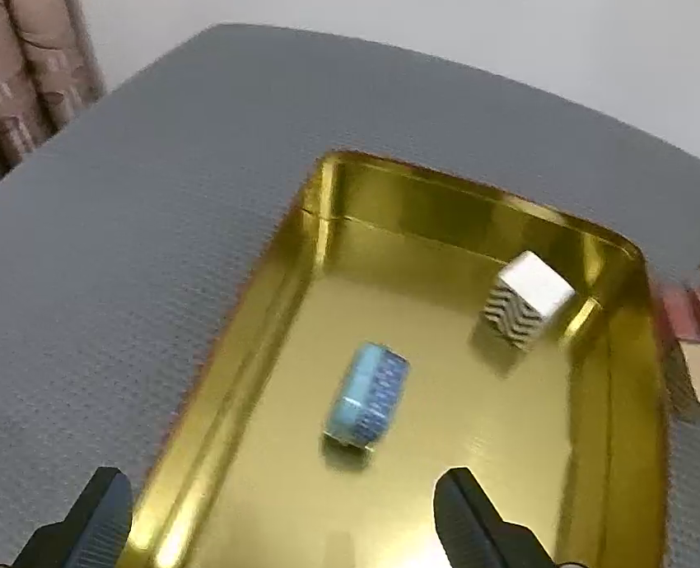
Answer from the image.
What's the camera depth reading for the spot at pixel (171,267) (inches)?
about 12.5 inches
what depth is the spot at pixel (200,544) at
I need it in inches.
about 7.5 inches
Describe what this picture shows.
A shiny gold tray sits on a grey textured surface, with a small blue patterned item and a white block with dark zigzag stripes inside it. Two dark gripper fingers reach in from the bottom edge. Behind the surface are a pale wall and some brownish patterned fabric, and a partly visible reddish and cream item is at the right edge.
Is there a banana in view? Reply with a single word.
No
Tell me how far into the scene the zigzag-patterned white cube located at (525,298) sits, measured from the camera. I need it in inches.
about 9.6 inches
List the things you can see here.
A gold tray, a blue patterned item, a white block with zigzag stripes, two dark gripper fingers, a grey surface, a pale wall, brownish patterned fabric and part of a reddish and cream item.
